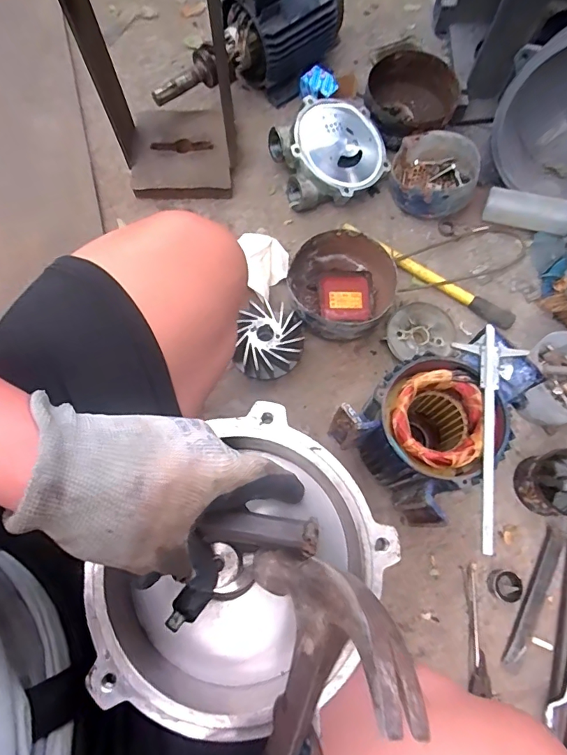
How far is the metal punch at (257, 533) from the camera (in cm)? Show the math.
Edges: (198, 525), (318, 540)
Real span: about 7.6 cm
Apparent span = sqrt((318 - 198)^2 + (540 - 525)^2) = 121 px
Focal length: about 450 px
Depth = focal length * real span / apparent span = 450 * 7.6 / 121 = 28.3 cm
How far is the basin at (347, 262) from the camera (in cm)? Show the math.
Edges: (341, 228), (341, 341)
Real span: about 21.1 cm
Apparent span = 341 - 228 = 113 px
Depth = focal length * real span / apparent span = 450 * 21.1 / 113 = 84.0 cm
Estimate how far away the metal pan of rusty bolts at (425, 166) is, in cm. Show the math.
Edges: (389, 176), (479, 176)
Real span: about 18.4 cm
Apparent span = 479 - 389 = 90 px
Depth = focal length * real span / apparent span = 450 * 18.4 / 90 = 92.0 cm
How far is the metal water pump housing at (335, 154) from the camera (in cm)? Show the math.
Edges: (306, 97), (346, 203)
Real span: about 22.8 cm
Apparent span = sqrt((346 - 306)^2 + (203 - 97)^2) = 113 px
Depth = focal length * real span / apparent span = 450 * 22.8 / 113 = 90.8 cm
